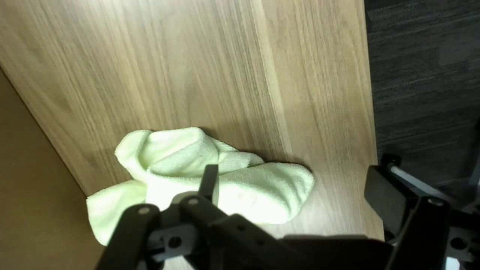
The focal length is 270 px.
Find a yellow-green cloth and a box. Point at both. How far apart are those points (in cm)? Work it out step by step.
Yellow-green cloth: at (255, 202), depth: about 31.9 cm
Box: at (38, 180), depth: about 32.2 cm
Offset across the image: about 25.5 cm
Depth offset = 32.2 - 31.9 = 0.3 cm
Distance = sqrt(offset across the image^2 + depth offset^2) = sqrt(25.5^2 + 0.3^2) = 25.5 cm
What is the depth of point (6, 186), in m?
0.283
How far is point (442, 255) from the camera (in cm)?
8.1
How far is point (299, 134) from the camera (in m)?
0.351
